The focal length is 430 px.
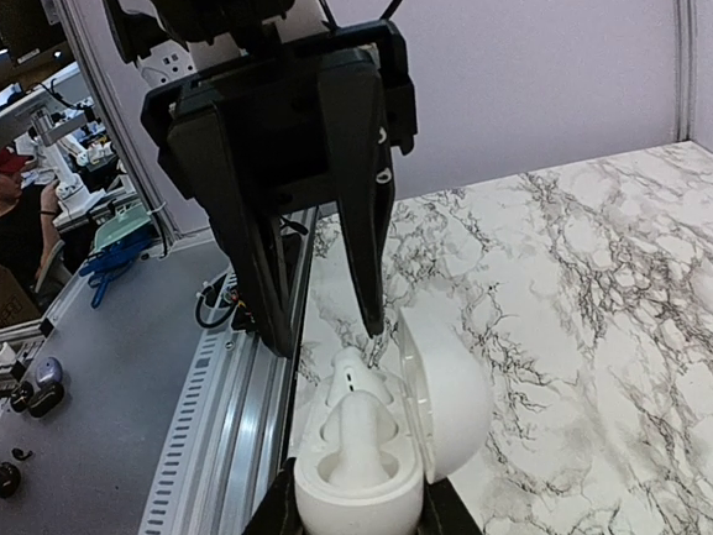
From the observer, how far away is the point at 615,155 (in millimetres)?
614

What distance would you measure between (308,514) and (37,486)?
0.52m

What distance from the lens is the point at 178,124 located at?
0.12 metres

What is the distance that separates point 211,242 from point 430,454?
711 mm

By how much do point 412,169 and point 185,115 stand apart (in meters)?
0.60

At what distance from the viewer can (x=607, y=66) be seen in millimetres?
586

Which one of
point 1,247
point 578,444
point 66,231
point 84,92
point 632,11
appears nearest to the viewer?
point 578,444

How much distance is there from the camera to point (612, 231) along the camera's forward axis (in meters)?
0.47

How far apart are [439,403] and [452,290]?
40.0cm

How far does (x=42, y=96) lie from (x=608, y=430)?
1.03m

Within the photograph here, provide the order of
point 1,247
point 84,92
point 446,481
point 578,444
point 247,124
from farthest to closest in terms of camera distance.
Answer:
point 1,247 → point 84,92 → point 578,444 → point 247,124 → point 446,481

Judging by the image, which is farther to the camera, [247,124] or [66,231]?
[66,231]

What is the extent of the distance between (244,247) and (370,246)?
36mm

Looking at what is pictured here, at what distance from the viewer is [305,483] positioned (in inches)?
2.66

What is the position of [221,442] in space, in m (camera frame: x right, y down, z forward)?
(-0.130, 0.169, 0.374)

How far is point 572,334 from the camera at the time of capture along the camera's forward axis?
36.8cm

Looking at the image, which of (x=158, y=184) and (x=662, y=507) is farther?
(x=158, y=184)

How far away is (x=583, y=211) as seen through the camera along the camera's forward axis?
512mm

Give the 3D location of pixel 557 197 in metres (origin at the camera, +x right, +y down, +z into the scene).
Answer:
(0.288, -0.100, 0.558)

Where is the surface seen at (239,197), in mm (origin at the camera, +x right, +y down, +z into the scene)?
(-34, -20, 120)

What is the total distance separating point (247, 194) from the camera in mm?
132

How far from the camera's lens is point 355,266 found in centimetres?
11.7

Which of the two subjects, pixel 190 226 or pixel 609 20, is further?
pixel 190 226
